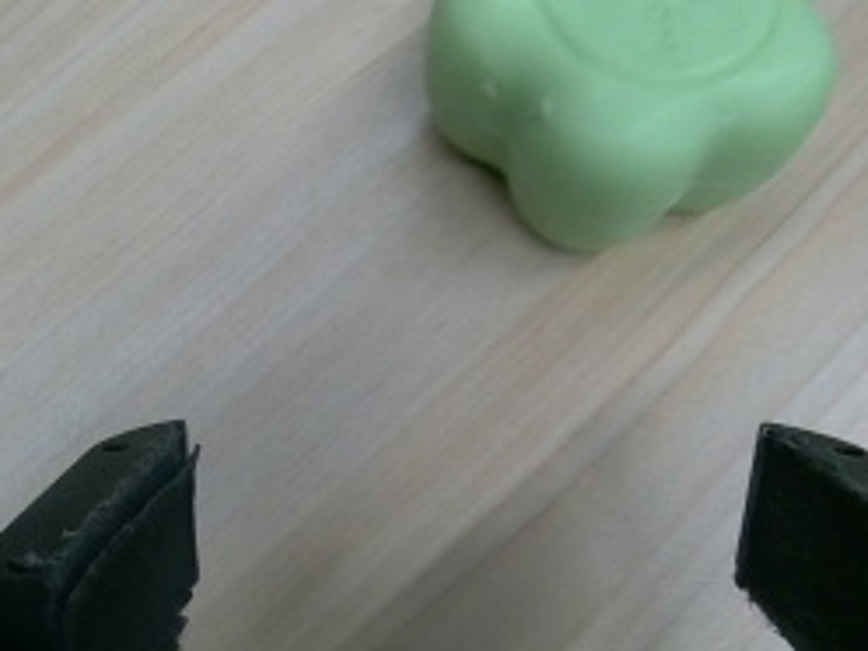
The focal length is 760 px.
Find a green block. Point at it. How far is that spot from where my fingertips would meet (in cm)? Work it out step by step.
Where the fingertips would meet: at (467, 470), depth ≈ 11.4 cm
Green block: at (631, 96), depth ≈ 11.2 cm
Ahead = object depth - fingertip depth = 11.2 - 11.4 = -0.2 cm
Right of the fingertips ≈ 2.4 cm
Down from the fingertips ≈ -5.5 cm
Distance = √(ahead² + right² + down²) = √((-0.2)² + 2.4² + (-5.5)²) = 6.0 cm
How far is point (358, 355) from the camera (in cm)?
13.9
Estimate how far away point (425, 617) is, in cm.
13.1
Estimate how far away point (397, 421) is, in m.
0.137
